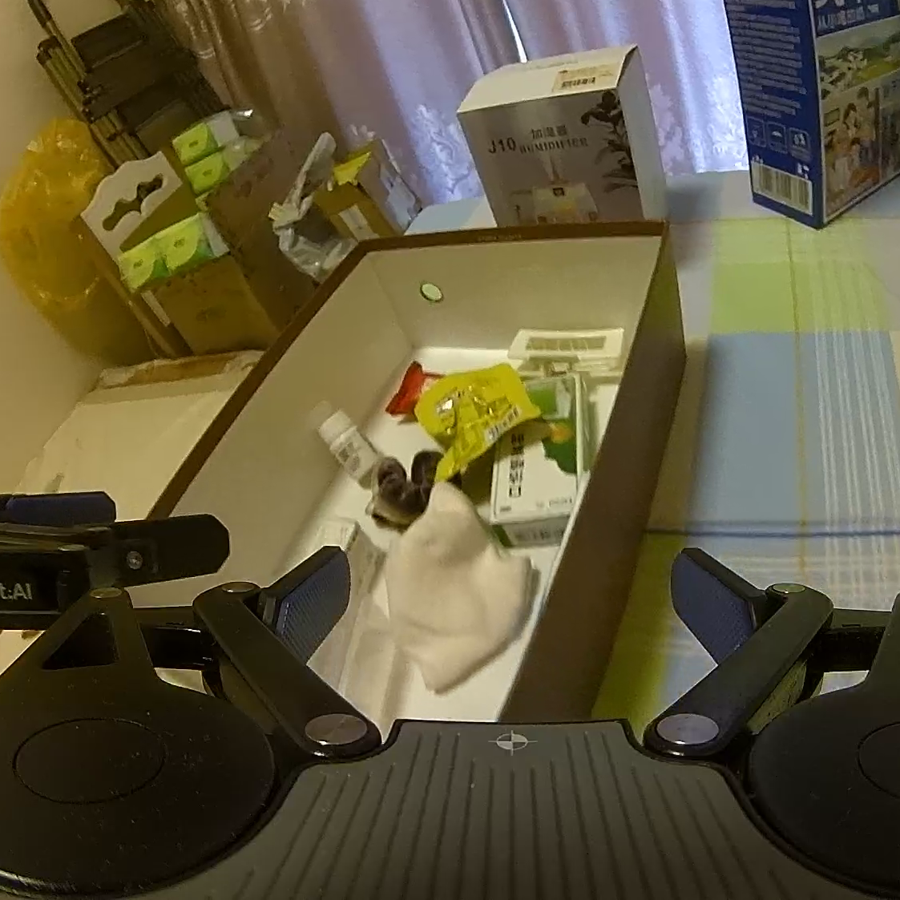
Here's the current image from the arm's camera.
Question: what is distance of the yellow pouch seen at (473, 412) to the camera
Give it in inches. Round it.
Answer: 15in

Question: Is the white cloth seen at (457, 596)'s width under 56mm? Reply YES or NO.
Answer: NO

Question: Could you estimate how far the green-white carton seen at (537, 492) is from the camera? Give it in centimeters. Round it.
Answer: 34cm

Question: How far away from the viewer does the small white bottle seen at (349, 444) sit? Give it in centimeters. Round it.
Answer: 41cm

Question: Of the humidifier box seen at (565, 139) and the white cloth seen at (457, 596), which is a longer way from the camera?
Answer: The humidifier box

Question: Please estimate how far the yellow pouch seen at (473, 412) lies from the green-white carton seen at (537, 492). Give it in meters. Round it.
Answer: 0.08m

